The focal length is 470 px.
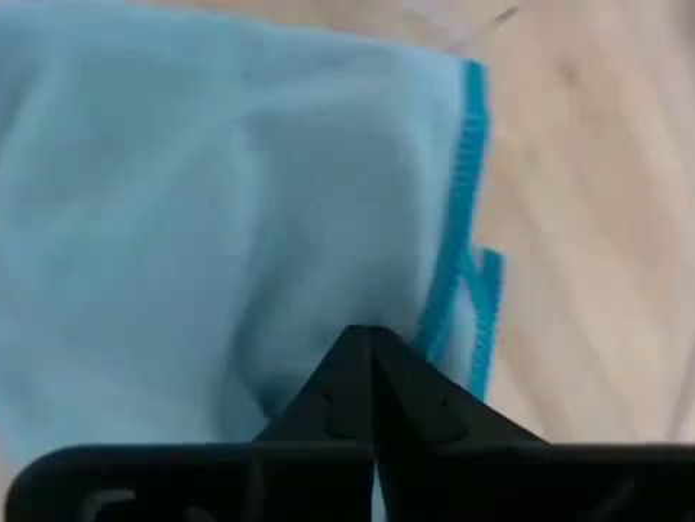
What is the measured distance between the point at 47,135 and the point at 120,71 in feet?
0.085

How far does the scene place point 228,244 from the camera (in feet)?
0.415

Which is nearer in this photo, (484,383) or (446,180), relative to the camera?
(446,180)

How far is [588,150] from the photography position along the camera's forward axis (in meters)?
0.169

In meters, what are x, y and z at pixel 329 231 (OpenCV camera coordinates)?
(-0.005, -0.008, 0.123)

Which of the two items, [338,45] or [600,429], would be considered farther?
[600,429]

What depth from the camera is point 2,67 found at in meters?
0.116

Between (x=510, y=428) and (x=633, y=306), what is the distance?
14.9 cm

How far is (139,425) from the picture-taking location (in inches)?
5.36

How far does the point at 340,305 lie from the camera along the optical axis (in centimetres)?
12.4

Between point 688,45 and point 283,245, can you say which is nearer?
point 283,245

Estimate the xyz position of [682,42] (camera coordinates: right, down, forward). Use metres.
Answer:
(0.120, -0.078, 0.172)

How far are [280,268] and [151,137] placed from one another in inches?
1.95

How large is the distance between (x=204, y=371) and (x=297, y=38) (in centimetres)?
9.5

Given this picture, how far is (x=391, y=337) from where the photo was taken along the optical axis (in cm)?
10.0

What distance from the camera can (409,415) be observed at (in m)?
0.069

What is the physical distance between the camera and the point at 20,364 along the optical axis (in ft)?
0.423

